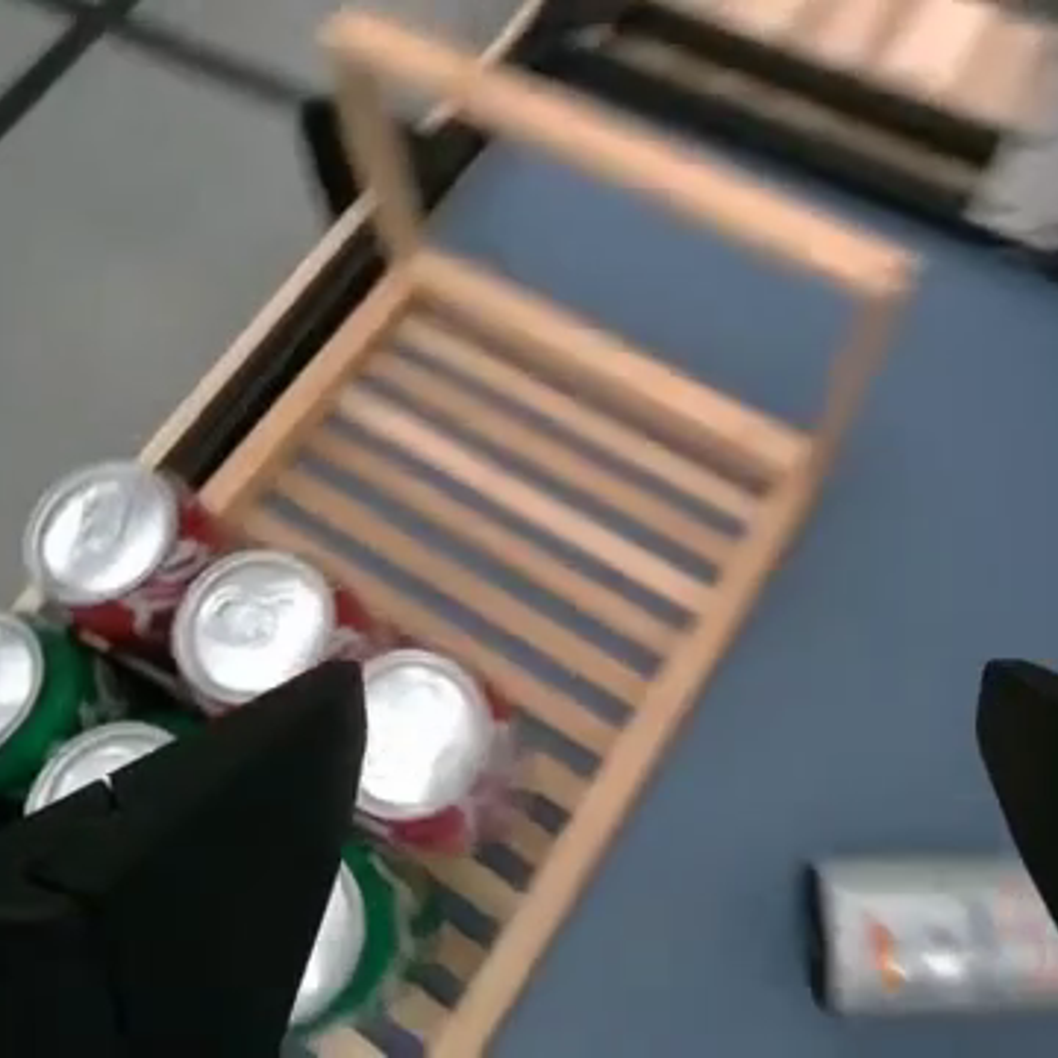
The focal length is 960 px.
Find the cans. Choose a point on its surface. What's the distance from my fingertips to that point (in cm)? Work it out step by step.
Where the fingertips would meet: pixel (672, 705), depth ≈ 11.0 cm
Cans: pixel (195, 636), depth ≈ 32.3 cm
Ahead = object depth - fingertip depth = 32.3 - 11.0 = 21.3 cm
Right of the fingertips ≈ -14.2 cm
Down from the fingertips ≈ 1.4 cm
Straight-line distance = √(ahead² + right² + down²) = √(21.3² + (-14.2)² + 1.4²) = 25.6 cm
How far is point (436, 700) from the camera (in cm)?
31.3
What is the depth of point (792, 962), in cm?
39.2
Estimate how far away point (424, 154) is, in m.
0.538
